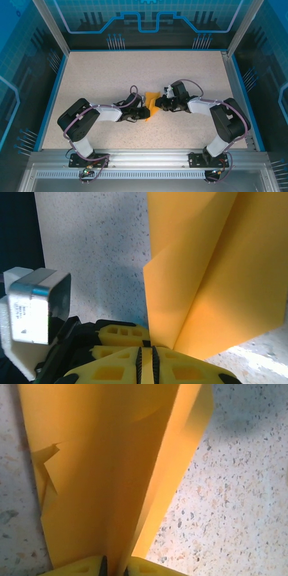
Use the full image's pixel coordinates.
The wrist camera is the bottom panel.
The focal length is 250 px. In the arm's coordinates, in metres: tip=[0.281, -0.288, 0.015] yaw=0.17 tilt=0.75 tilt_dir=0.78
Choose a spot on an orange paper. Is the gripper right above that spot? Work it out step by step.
Orange paper: pixel (110, 438)
Going straight down, the gripper lands at: (113, 568)
Gap right in the picture ≈ -0.001 m
Gap up in the picture ≈ 0.048 m
Picture right, in the arm's axes = (cos(yaw), sin(yaw)) = (cos(0.17), sin(0.17)) = (0.986, 0.169)
Picture up, in the arm's axes = (-sin(yaw), cos(yaw)) = (-0.169, 0.986)
Move = gap right × picture right + gap up × picture up = -0.001 × (0.986, 0.169) + 0.048 × (-0.169, 0.986) = (-0.009, 0.047) m
New position = tip + move = (0.281, -0.288) + (-0.009, 0.047) = (0.272, -0.241) m
Length of the move = √((-0.009)² + 0.047²) = 0.048 m
Lined up (within 0.02 m)? 0.048 ≥ 0.02, so no
